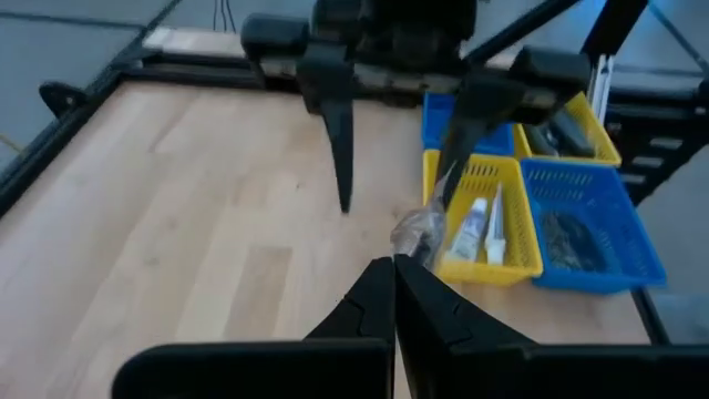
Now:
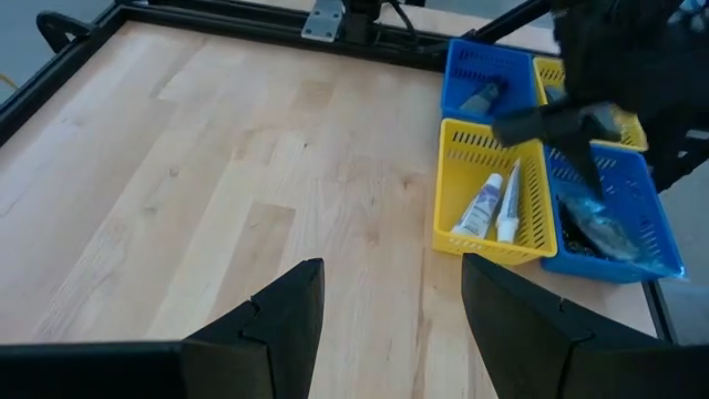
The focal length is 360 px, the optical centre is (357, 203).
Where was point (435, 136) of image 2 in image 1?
[419, 167]
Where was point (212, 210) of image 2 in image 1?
[212, 255]
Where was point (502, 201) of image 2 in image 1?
[488, 223]
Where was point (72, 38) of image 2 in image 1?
[71, 101]
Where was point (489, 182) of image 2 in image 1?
[474, 206]
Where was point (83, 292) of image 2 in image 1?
[91, 347]
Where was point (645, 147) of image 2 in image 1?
[618, 160]
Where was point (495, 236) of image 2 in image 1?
[485, 258]
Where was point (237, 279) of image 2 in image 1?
[240, 322]
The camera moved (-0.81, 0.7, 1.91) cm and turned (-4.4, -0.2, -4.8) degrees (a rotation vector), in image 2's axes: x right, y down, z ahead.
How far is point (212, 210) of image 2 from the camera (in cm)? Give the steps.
In image 1: (212, 255)
Lens distortion: small
Without the rotation = (212, 255) rotated by (4.4, 0.2, 4.8) degrees = (212, 215)
Shift in y = 215 − 210 = 5 px, too small to triangulate
Depth ≈ 38.1 cm
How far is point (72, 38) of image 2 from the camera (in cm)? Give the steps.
In image 1: (71, 101)
Lens distortion: small
Without the rotation = (71, 101) rotated by (4.4, 0.2, 4.8) degrees = (76, 46)
Shift in y = 46 − 38 = 8 px, too small to triangulate
Depth ≈ 49.9 cm
